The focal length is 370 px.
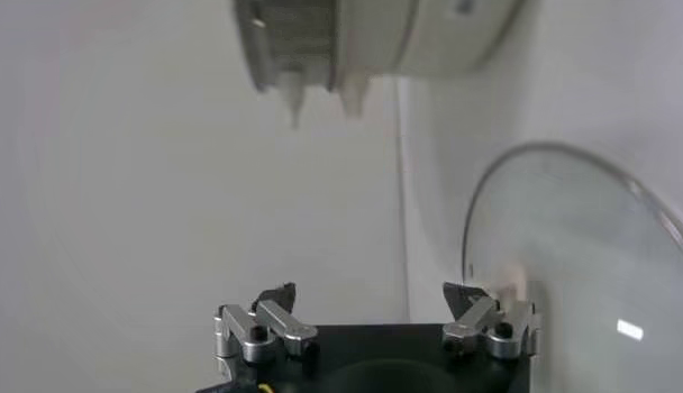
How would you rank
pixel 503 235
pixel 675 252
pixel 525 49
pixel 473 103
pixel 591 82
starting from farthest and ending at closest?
pixel 473 103 → pixel 503 235 → pixel 525 49 → pixel 591 82 → pixel 675 252

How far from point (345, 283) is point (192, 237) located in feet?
0.957

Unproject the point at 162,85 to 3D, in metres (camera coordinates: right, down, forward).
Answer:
(-0.300, -0.185, 0.627)

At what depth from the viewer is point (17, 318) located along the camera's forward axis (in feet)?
2.127

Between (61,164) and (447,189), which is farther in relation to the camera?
(61,164)

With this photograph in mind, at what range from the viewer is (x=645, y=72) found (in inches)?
7.74

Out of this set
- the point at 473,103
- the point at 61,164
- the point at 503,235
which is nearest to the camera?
the point at 503,235

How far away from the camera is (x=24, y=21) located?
1.975 feet

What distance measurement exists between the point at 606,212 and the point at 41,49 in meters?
0.794

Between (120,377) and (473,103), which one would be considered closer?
(473,103)

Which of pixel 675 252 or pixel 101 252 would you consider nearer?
pixel 675 252

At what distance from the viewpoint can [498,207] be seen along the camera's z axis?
35.1cm

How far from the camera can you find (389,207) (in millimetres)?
697

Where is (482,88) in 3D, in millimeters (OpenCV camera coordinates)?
(138, -106, 362)

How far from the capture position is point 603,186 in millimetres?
228

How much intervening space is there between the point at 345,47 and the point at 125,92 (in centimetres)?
49.6

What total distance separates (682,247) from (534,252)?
12.1 cm

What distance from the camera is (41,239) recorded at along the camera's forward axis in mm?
638

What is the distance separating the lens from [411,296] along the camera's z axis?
26.99 inches

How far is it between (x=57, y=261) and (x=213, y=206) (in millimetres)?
284

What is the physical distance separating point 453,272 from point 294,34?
1.128ft

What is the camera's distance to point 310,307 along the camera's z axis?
70.3cm

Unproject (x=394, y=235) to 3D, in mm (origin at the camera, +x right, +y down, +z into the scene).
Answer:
(102, 74, 705)
